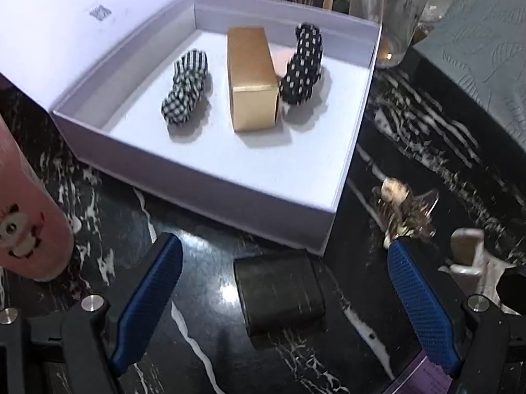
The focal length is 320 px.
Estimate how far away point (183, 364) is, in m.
0.155
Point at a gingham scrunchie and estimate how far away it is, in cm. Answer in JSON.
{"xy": [192, 68], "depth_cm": 27.5}
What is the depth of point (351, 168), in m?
0.253
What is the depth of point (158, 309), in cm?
8.8
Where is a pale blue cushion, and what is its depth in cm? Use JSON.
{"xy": [525, 24], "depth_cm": 57.2}
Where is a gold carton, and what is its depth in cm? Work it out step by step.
Position in the image: (253, 82)
Opposite edges: (228, 80), (276, 76)
Size in pixels = sqrt((276 - 228)^2 + (80 - 76)^2) = 48 px
Real size: about 3.7 cm
Depth = focal length * real size / size in pixels = 320 * 3.7 / 48 = 24.7 cm
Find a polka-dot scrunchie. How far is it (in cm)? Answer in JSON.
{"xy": [302, 75], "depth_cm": 25.9}
